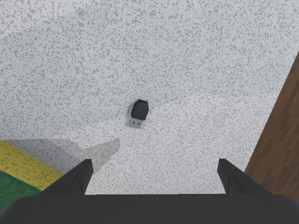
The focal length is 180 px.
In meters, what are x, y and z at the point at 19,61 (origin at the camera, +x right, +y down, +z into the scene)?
(-0.109, -0.042, 0.160)

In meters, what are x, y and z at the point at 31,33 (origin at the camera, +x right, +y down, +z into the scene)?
(-0.094, -0.063, 0.152)

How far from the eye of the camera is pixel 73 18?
0.495ft

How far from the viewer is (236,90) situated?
0.20 m

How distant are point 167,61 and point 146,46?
0.02 m

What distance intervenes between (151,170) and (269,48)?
0.19m

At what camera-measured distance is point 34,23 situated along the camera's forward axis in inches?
5.87

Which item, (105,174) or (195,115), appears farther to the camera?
(105,174)

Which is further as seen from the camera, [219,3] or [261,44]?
[261,44]

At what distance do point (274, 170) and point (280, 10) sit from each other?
5.424 ft

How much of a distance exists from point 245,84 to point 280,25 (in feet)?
0.20

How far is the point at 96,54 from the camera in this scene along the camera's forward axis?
165 mm

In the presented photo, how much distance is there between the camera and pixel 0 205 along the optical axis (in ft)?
0.58

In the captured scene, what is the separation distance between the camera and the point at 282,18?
0.17m

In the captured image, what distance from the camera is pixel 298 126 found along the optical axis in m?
1.25

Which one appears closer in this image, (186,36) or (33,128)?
(186,36)

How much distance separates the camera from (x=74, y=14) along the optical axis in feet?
0.49
